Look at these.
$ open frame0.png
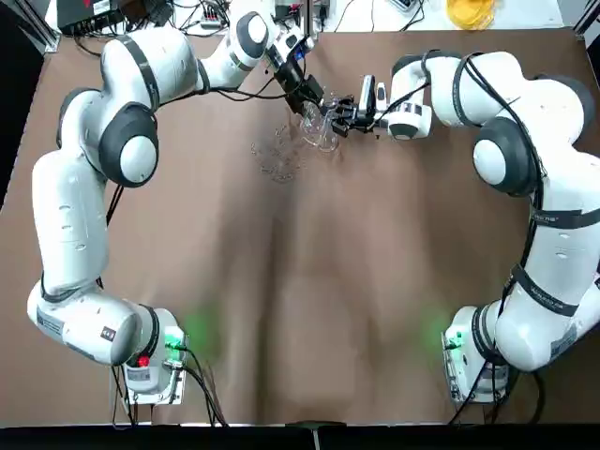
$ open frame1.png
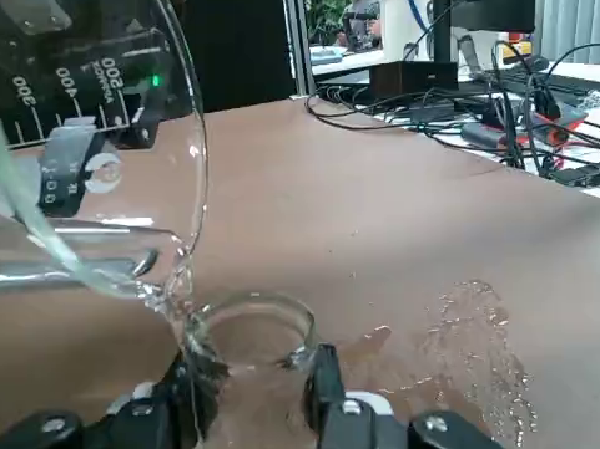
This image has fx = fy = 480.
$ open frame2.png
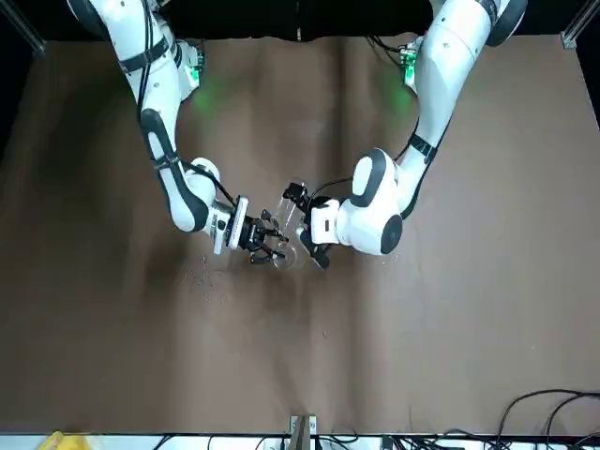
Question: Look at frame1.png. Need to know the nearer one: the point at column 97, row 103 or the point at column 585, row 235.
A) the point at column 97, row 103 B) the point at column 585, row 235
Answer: A)

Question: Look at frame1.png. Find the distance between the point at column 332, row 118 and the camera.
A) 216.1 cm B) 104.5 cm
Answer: B)

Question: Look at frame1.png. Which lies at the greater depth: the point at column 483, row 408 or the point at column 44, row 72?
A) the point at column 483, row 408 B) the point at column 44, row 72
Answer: A)

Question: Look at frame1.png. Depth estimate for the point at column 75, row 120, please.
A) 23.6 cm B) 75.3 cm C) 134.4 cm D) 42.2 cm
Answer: A)

